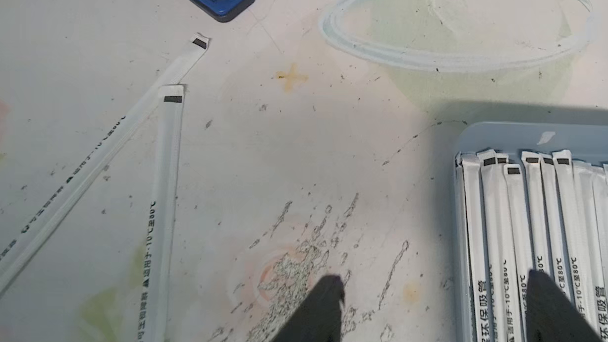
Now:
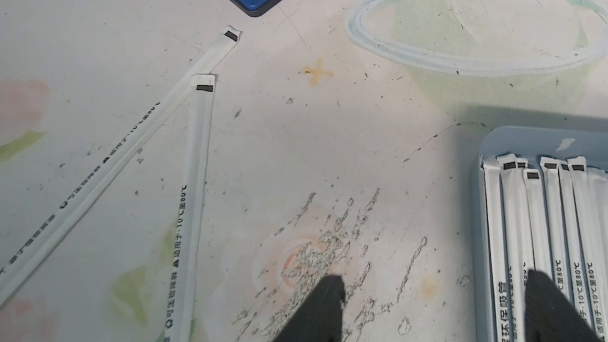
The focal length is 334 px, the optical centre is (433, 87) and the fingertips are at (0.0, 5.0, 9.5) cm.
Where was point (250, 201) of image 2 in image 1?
[223, 214]
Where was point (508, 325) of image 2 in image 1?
[488, 324]
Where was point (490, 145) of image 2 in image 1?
[468, 141]
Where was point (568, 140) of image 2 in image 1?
[548, 133]
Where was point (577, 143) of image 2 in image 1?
[559, 136]
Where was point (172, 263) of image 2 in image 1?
[142, 283]
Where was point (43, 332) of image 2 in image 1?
out of view
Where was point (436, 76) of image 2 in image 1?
[415, 75]
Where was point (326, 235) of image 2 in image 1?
[303, 244]
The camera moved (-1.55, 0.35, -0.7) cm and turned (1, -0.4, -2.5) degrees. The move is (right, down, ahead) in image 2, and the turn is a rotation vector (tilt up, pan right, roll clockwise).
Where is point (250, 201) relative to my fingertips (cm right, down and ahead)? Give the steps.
In image 1: (223, 214)
Lens distortion: small
With the camera's turn undone = (223, 214) rotated by (-1, 0.4, 2.5) degrees = (219, 211)
Disparity in x = 219 − 250 = -31 px
Pixels from centre = 219 − 433 = -214 px
Depth = (focal length × move right − pixels from centre × move ahead) / disparity = (334 × (-1.55) − (-214) × (-0.7)) / (-31) = (-517.7 − 149.8) / (-31) = -667.5 / (-31) = 21.5 cm
Right of the camera ≈ -11.7 cm
Down from the camera ≈ 6.9 cm
From the fingertips = (right, down, depth) − fingertips = (-11.7, 6.9, 21.5) − (0.0, 5.0, 9.5) = (-11.7, 1.9, 12.0) cm
Between the fingers? no
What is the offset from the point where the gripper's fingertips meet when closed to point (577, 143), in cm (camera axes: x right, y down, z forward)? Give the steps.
In image 1: (559, 136)
Lens distortion: small
With the camera's turn undone = (559, 136) rotated by (-1, 0.4, 2.5) degrees = (560, 148)
Disparity in x = 560 − 577 = -17 px
Pixels from centre = 560 − 433 = 127 px
Depth = (focal length × move right − pixels from centre × move ahead) / disparity = (334 × (-1.55) − 127 × (-0.7)) / (-17) = (-517.7 − (-88.9)) / (-17) = -428.8 / (-17) = 25.2 cm
Right of the camera ≈ 10.9 cm
Down from the camera ≈ 4.0 cm
From the fingertips = (right, down, depth) − fingertips = (10.9, 4.0, 25.2) − (0.0, 5.0, 9.5) = (10.9, -1.0, 15.7) cm
Between the fingers? no
